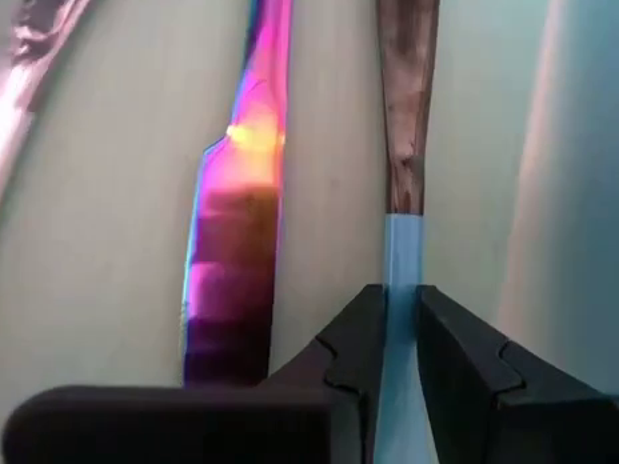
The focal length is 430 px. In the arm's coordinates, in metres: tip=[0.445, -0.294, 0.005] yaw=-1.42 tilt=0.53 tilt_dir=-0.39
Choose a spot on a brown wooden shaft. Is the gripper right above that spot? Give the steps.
Brown wooden shaft: pixel (407, 92)
Where the gripper would land: (393, 303)
Error right in the image ≈ 0.001 m
Error up in the image ≈ 0.052 m
Image right, in the arm's axes = (cos(yaw), sin(yaw)) = (cos(-1.42), sin(-1.42)) = (0.150, -0.989)
Image up, in the arm's axes = (-sin(yaw), cos(yaw)) = (0.989, 0.150)
Move = error right · image right + error up · image up = 0.001 · (0.150, -0.989) + 0.052 · (0.989, 0.150) = (0.052, 0.007) m
Goal = tip + move = (0.445, -0.294) + (0.052, 0.007) = (0.497, -0.287) m
Length of the move = √(0.052² + 0.007²) = 0.052 m
Lined up (within 0.02 m)? 0.052 ≥ 0.02, so no
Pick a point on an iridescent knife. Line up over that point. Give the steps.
Iridescent knife: pixel (239, 196)
Where the gripper would land: (393, 303)
Error right in the image ≈ -0.039 m
Error up in the image ≈ 0.025 m
Image right, in the arm's axes = (cos(yaw), sin(yaw)) = (cos(-1.42), sin(-1.42)) = (0.150, -0.989)
Image up, in the arm's axes = (-sin(yaw), cos(yaw)) = (0.989, 0.150)
Move = error right · image right + error up · image up = -0.039 · (0.150, -0.989) + 0.025 · (0.989, 0.150) = (0.019, 0.042) m
Goal = tip + move = (0.445, -0.294) + (0.019, 0.042) = (0.464, -0.252) m
Length of the move = √(0.019² + 0.042²) = 0.046 m
Lined up already (within 0.02 m)? 0.046 ≥ 0.02, so no
